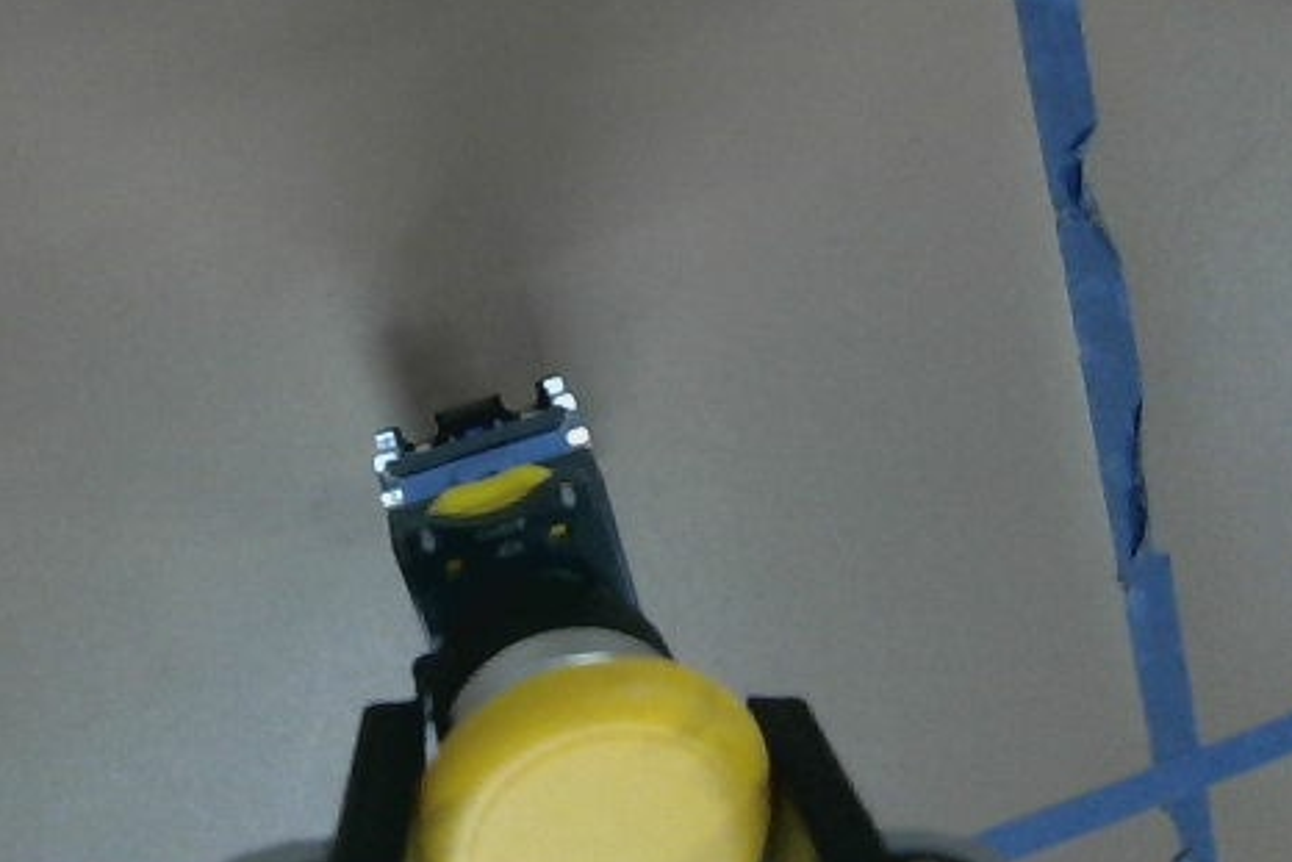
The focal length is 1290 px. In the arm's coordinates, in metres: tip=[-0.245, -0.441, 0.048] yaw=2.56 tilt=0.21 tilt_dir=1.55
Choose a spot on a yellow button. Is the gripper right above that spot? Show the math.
Yellow button: pixel (589, 810)
Going straight down, the gripper lands at: (582, 780)
Error right in the image ≈ -0.003 m
Error up in the image ≈ 0.011 m, ignoring height (the point only appears below the landing spot because of the viewpoint)
Image right, in the arm's axes = (cos(yaw), sin(yaw)) = (cos(2.56), sin(2.56)) = (-0.836, 0.549)
Image up, in the arm's axes = (-sin(yaw), cos(yaw)) = (-0.549, -0.836)
Move = error right · image right + error up · image up = -0.003 · (-0.836, 0.549) + 0.011 · (-0.549, -0.836) = (-0.004, -0.011) m
Goal = tip + move = (-0.245, -0.441) + (-0.004, -0.011) = (-0.249, -0.452) m
Distance to move = √((-0.004)² + (-0.011)²) = 0.012 m
Lined up (within 0.02 m)? 0.012 < 0.02, so yes
